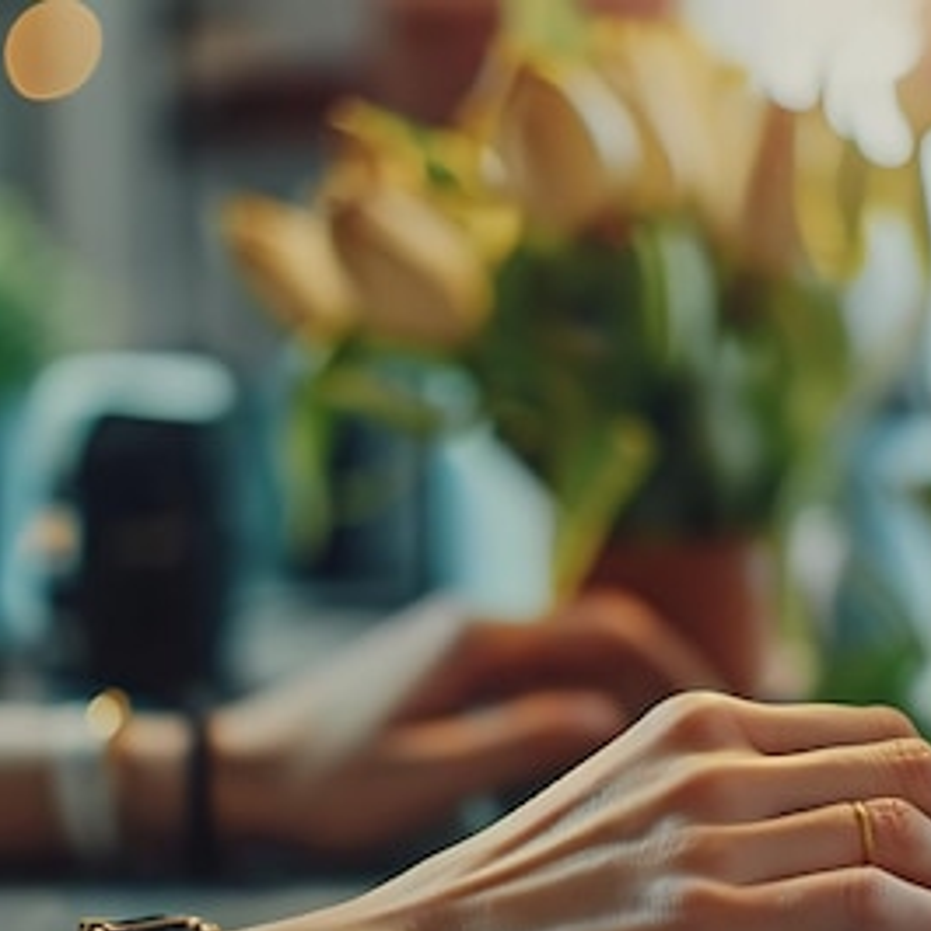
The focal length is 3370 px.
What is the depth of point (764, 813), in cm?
85.4
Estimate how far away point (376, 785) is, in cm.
113.7
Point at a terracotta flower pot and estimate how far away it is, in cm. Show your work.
Pixel: (705, 596)
Edge pixels: (614, 540), (775, 645)
Span in the image = √((775 - 614)² + (645 - 540)²) = 192 px
Real span ≈ 7.3 cm
Depth = focal length × real span / span in the image = 3370 × 7.3 / 192 = 128.1 cm
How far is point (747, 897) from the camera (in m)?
0.829
